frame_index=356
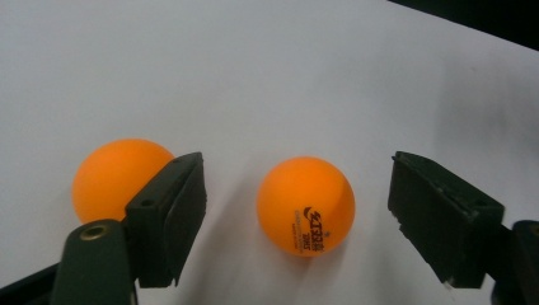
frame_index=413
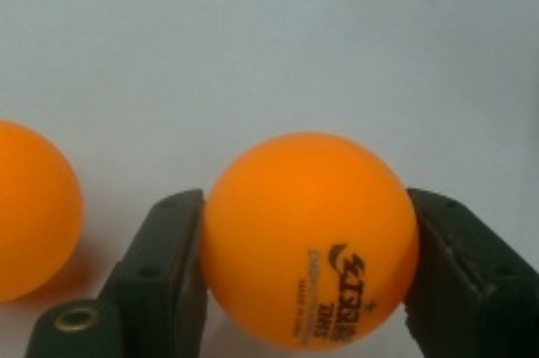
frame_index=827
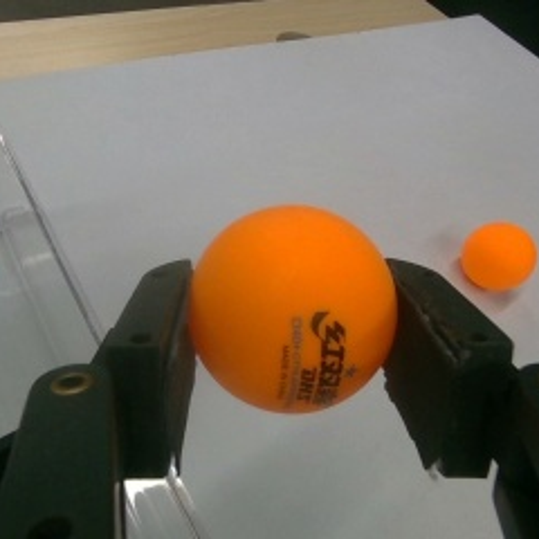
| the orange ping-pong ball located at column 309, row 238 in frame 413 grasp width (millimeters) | 33 |
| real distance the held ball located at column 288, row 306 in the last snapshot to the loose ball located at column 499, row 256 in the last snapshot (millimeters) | 244 |
